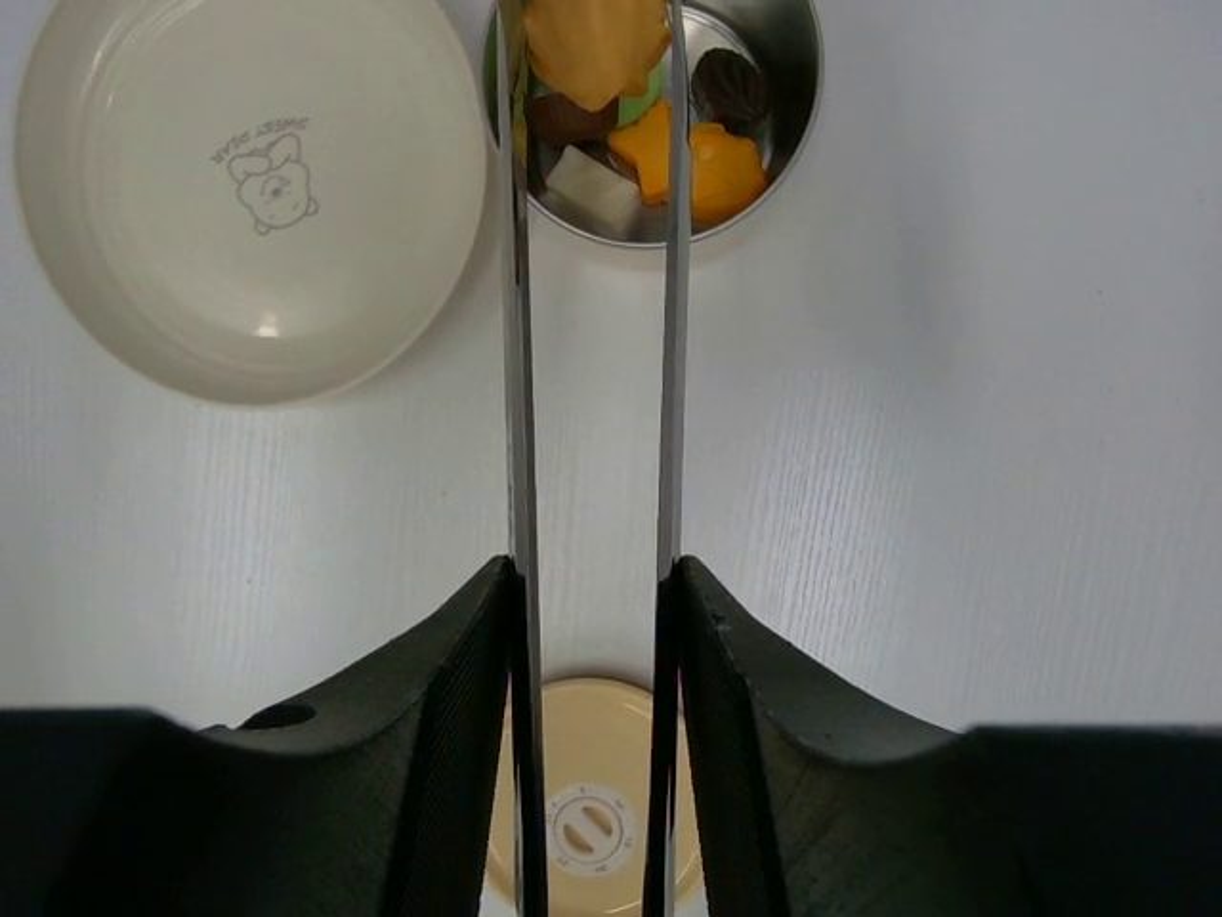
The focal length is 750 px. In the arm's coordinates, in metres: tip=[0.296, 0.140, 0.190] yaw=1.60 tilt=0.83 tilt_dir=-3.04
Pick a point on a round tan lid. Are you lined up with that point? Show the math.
Round tan lid: at (596, 717)
Where the gripper would land if lowered vertically: (627, 491)
Offset right in the picture ≈ -0.012 m
Offset up in the picture ≈ -0.100 m
Picture right, in the arm's axes = (cos(yaw), sin(yaw)) = (cos(1.60), sin(1.60)) = (-0.029, 1.000)
Picture up, in the arm's axes = (-sin(yaw), cos(yaw)) = (-1.000, -0.029)
Move = offset right · picture right + offset up · picture up = -0.012 · (-0.029, 1.000) + (-0.100) · (-1.000, -0.029) = (0.100, -0.009) m
Goal = tip + move = (0.296, 0.140) + (0.100, -0.009) = (0.396, 0.131) m
Length of the move = √(0.100² + (-0.009)²) = 0.100 m
Lined up (within 0.02 m)? 0.100 ≥ 0.02, so no
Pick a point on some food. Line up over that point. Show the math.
Food: at (732, 96)
Where the gripper would land if lowered vertically: (627, 491)
Offset right in the picture ≈ 0.040 m
Offset up in the picture ≈ 0.156 m
Picture right, in the arm's axes = (cos(yaw), sin(yaw)) = (cos(1.60), sin(1.60)) = (-0.029, 1.000)
Picture up, in the arm's axes = (-sin(yaw), cos(yaw)) = (-1.000, -0.029)
Move = offset right · picture right + offset up · picture up = 0.040 · (-0.029, 1.000) + 0.156 · (-1.000, -0.029) = (-0.157, 0.035) m
Goal = tip + move = (0.296, 0.140) + (-0.157, 0.035) = (0.139, 0.175) m
Length of the move = √((-0.157)² + 0.035²) = 0.161 m
Lined up to begin with (within 0.02 m)? 0.161 ≥ 0.02, so no
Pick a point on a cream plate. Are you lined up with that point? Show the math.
Cream plate: at (252, 180)
Where the gripper would land if lowered vertically: (627, 491)
Offset right in the picture ≈ -0.162 m
Offset up in the picture ≈ 0.132 m
Picture right, in the arm's axes = (cos(yaw), sin(yaw)) = (cos(1.60), sin(1.60)) = (-0.029, 1.000)
Picture up, in the arm's axes = (-sin(yaw), cos(yaw)) = (-1.000, -0.029)
Move = offset right · picture right + offset up · picture up = -0.162 · (-0.029, 1.000) + 0.132 · (-1.000, -0.029) = (-0.127, -0.166) m
Goal = tip + move = (0.296, 0.140) + (-0.127, -0.166) = (0.169, -0.026) m
Length of the move = √((-0.127)² + (-0.166)²) = 0.209 m
Lined up (within 0.02 m)? 0.209 ≥ 0.02, so no
